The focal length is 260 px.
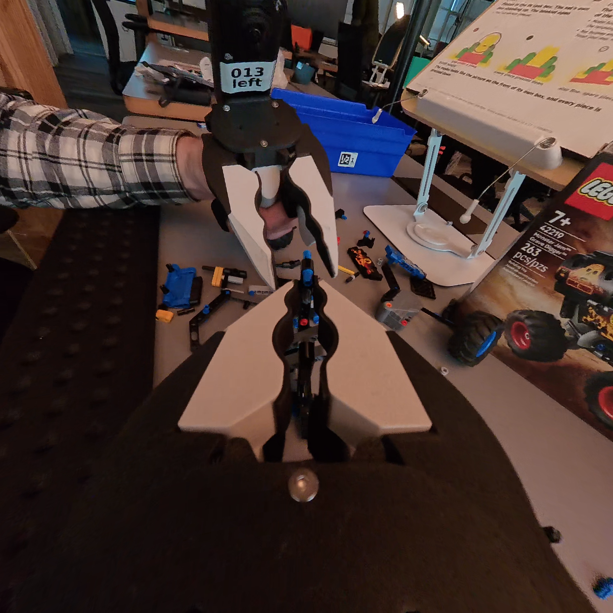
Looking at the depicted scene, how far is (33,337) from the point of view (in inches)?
7.54

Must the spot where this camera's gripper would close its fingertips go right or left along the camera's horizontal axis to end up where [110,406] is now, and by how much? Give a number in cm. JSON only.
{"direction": "left", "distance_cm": 12.9}

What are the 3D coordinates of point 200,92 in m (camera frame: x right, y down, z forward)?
(-0.255, -0.515, 0.619)

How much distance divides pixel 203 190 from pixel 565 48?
0.428 metres

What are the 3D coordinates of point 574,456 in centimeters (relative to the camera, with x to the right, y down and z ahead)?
(23.5, 13.1, 22.5)

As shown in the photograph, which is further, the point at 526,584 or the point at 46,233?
the point at 46,233

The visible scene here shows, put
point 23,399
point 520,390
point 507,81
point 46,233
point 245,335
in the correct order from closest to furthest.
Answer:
point 245,335, point 23,399, point 520,390, point 507,81, point 46,233

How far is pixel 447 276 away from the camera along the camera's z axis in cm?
37.7

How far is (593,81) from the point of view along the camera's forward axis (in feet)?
0.833

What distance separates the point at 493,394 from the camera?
254 mm

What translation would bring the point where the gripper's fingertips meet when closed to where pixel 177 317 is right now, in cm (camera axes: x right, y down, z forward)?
(-12.5, 2.6, 9.7)

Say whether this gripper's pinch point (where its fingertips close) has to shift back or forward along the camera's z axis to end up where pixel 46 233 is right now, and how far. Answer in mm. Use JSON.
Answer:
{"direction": "forward", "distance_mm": 483}

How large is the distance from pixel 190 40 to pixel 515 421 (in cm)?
212.5

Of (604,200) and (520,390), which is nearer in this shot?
(604,200)

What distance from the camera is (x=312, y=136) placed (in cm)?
21.8

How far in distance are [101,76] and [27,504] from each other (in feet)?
16.989

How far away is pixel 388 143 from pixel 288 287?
0.587 metres

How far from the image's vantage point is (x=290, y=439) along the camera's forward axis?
0.195 meters

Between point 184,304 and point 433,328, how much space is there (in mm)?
277

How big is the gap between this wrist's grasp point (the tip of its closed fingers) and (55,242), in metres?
0.281

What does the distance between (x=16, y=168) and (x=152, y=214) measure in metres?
0.118

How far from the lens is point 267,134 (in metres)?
0.205

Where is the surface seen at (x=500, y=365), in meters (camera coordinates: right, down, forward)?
(0.213, 0.065, 0.282)

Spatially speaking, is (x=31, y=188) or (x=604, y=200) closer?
(x=604, y=200)

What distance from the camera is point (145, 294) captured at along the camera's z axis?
239 millimetres

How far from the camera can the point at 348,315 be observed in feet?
0.337

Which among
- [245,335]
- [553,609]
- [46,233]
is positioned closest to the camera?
[553,609]
